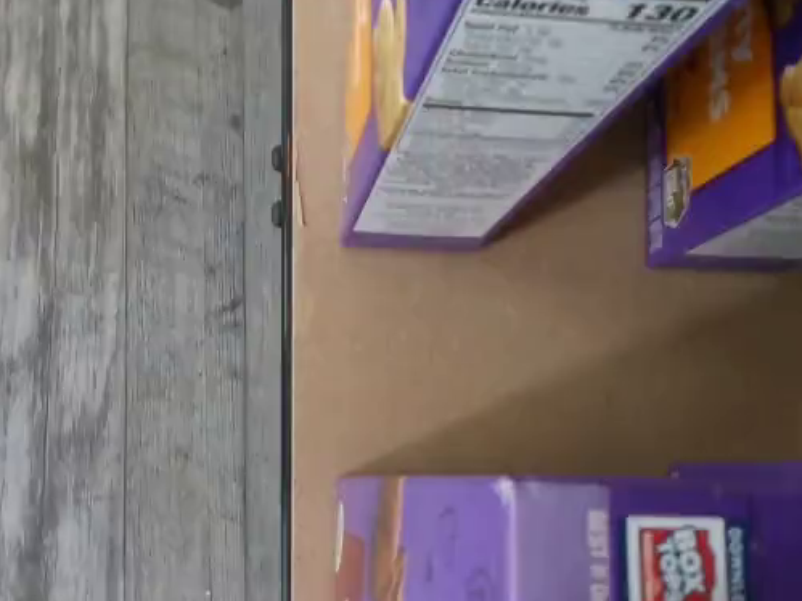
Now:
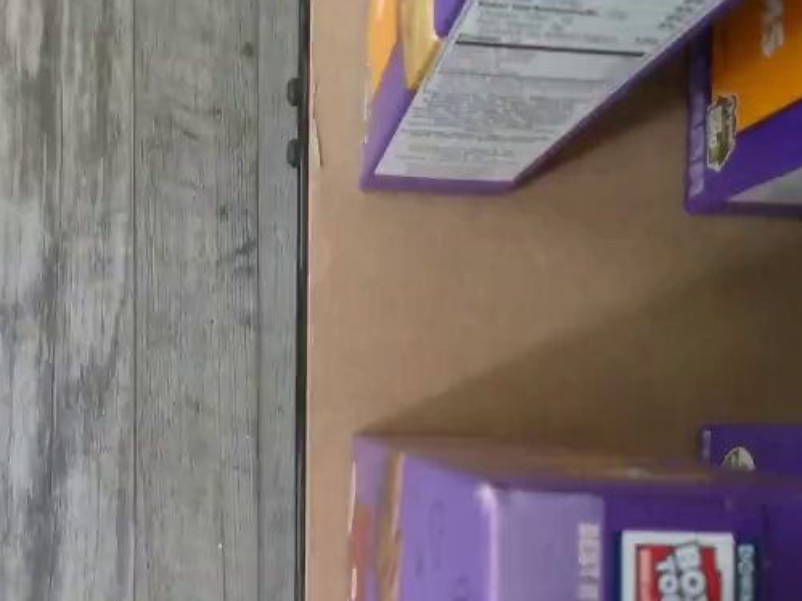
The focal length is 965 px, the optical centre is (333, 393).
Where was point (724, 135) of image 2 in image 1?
[679, 194]
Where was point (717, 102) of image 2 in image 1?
[672, 164]
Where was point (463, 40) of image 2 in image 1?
[430, 104]
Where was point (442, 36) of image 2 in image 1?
[411, 99]
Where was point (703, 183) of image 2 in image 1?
[661, 240]
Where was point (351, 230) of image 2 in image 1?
[332, 284]
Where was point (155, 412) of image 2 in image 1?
[144, 462]
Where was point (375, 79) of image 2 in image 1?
[353, 143]
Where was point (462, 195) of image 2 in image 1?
[436, 251]
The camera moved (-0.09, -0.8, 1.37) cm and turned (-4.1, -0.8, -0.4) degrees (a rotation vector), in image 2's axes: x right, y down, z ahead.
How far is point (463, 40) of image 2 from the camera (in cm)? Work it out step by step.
Same point in image 1: (430, 104)
Lens distortion: small
Without the rotation = (430, 104) rotated by (4.1, 0.8, 0.4) degrees = (449, 27)
Shift in x = 449 - 463 = -14 px
Pixels from centre = 449 - 333 = 116 px
Depth = (focal length * move right - pixels from centre * move ahead) / shift = (965 * (-0.09) - 116 * 1.37) / (-14) = (-86.85 - 158.92) / (-14) = -245.77 / (-14) = 17.6 cm
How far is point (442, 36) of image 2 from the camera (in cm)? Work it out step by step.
Same point in image 1: (411, 99)
Lens distortion: small
Without the rotation = (411, 99) rotated by (4.1, 0.8, 0.4) degrees = (429, 22)
Shift in y = 22 - 36 = -14 px
Pixels from centre = 22 - 393 = -371 px
Depth = (focal length * move down - pixels from centre * move ahead) / shift = (965 * (-0.8) - (-371) * 1.37) / (-14) = (-772 - (-508.27)) / (-14) = -263.73 / (-14) = 18.8 cm
